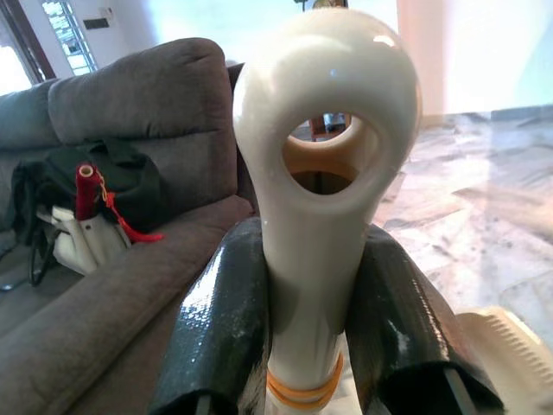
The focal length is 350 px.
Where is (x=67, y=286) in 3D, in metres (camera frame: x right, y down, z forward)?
(-0.543, 0.206, 0.899)

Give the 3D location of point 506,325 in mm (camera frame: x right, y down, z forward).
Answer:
(321, 169, 499)

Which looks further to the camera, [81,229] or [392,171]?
[81,229]

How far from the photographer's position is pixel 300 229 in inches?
2.42

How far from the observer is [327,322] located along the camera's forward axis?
78mm

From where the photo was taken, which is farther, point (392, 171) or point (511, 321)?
point (511, 321)

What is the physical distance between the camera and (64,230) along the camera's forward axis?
86.0 centimetres

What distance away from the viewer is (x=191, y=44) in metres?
0.862

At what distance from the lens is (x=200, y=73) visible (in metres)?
0.854

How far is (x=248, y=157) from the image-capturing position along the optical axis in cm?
6.2

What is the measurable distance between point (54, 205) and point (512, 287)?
1391 millimetres

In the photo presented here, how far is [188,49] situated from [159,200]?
372 millimetres

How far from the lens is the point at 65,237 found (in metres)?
0.869

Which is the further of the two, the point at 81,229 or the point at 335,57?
the point at 81,229

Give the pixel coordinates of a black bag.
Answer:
[138, 181]

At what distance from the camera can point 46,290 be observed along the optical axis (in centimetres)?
90.1

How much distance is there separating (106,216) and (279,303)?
888 millimetres
